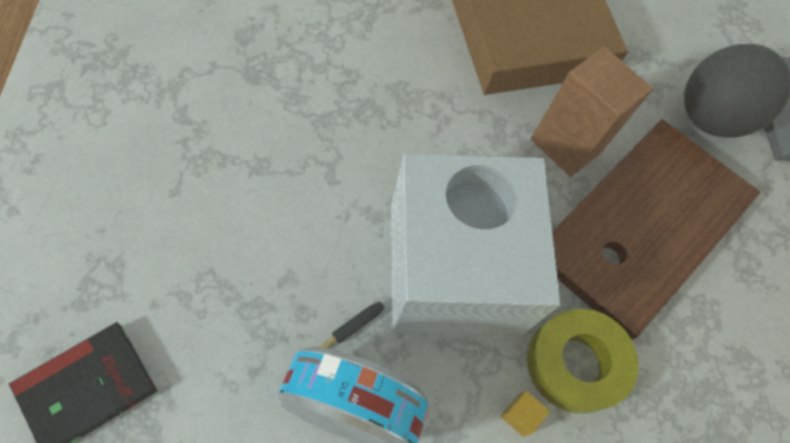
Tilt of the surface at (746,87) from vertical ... 51 degrees
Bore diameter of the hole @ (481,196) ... 44 millimetres
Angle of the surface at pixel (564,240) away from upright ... 90 degrees
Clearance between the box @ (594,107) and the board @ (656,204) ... 15 millimetres
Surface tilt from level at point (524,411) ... 0 degrees
